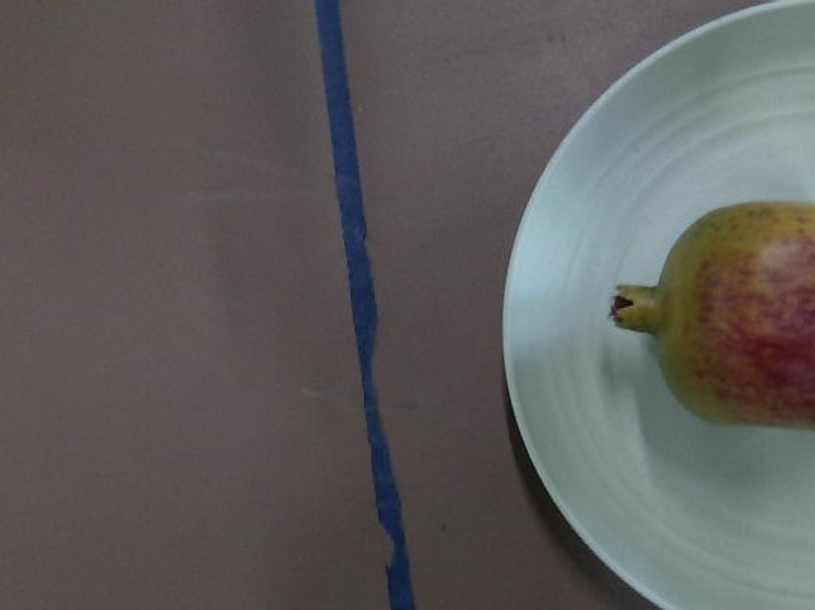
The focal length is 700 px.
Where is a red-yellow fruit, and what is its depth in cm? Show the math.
Pixel: (784, 314)
Opposite edges: (761, 425), (775, 201)
Apparent size = √((775 - 761)² + (425 - 201)²) = 224 px
True size ≈ 6.5 cm
Depth = focal length · true size / apparent size = 700 · 6.5 / 224 = 20.3 cm
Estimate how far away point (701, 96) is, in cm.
25.5
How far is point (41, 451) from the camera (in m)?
0.302
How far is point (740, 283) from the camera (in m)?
0.193
